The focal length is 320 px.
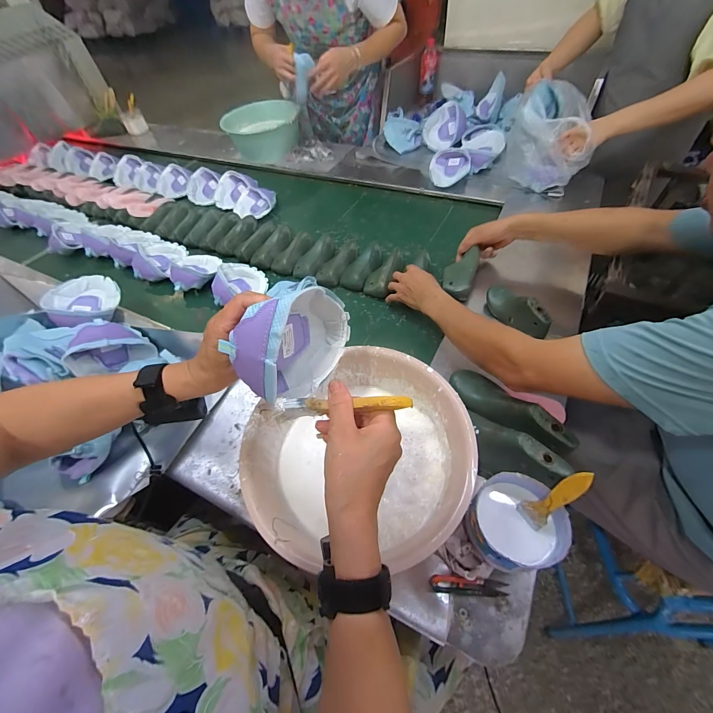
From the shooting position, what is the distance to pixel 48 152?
1539mm

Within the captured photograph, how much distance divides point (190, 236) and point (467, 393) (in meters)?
0.961

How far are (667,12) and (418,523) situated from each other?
4.280 feet

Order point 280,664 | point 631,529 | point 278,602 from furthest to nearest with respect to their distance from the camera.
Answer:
point 631,529
point 278,602
point 280,664

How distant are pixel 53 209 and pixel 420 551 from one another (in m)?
1.677

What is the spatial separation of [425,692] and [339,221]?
1093 mm

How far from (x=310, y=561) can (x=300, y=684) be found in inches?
5.58

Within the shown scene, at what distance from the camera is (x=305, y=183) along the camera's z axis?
4.068ft

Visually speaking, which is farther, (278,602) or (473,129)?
(473,129)

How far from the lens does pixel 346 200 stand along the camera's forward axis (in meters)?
1.111

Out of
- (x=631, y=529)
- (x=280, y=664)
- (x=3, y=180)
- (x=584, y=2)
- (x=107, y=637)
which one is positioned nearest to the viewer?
(x=107, y=637)

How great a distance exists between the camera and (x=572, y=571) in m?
1.036

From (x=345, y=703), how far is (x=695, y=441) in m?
0.526

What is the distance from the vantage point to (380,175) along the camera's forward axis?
1245mm

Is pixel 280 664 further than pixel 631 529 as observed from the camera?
No

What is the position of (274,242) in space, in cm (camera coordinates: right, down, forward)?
(-23.8, -33.1, 93.8)

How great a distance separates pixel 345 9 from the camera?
0.997 metres

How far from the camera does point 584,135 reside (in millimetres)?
829

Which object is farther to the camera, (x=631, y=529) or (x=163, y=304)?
(x=163, y=304)

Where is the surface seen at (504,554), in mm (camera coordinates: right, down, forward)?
(167, 224, 365)

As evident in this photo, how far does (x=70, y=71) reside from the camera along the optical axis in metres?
1.534

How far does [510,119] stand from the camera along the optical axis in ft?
3.617

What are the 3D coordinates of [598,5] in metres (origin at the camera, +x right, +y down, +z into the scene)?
(0.715, -1.037, 0.956)
